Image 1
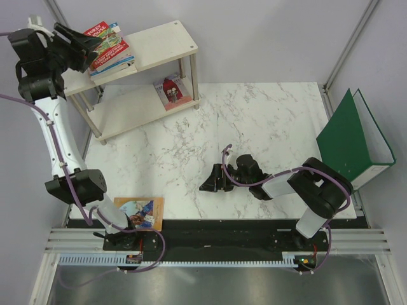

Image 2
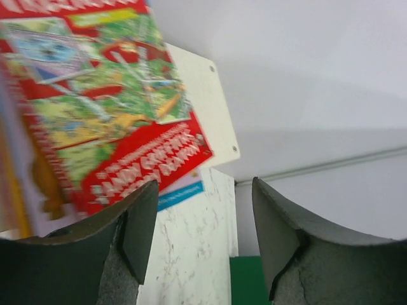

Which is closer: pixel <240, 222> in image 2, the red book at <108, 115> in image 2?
the red book at <108, 115> in image 2
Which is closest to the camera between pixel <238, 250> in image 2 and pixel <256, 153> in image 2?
pixel <256, 153> in image 2
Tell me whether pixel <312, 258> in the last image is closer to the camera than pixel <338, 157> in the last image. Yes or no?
yes
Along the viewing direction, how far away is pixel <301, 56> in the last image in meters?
about 0.491 metres
